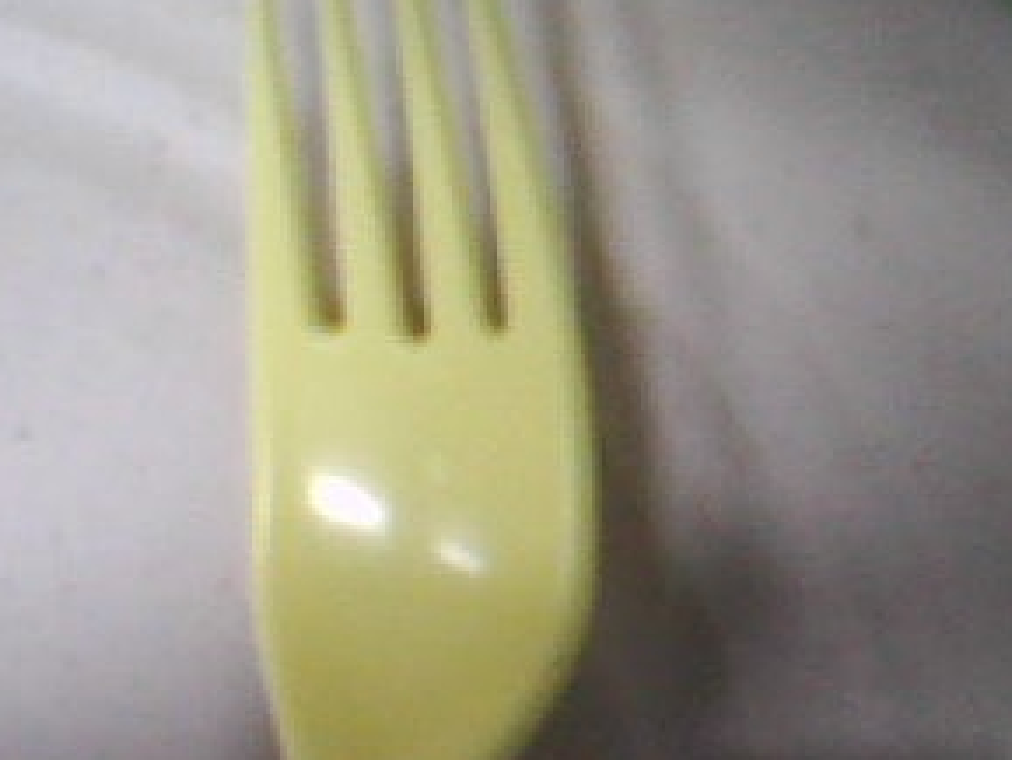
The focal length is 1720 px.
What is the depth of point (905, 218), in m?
0.116
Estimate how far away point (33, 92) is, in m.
0.123
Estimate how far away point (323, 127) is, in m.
0.118
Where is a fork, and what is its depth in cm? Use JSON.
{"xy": [414, 383], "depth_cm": 11.3}
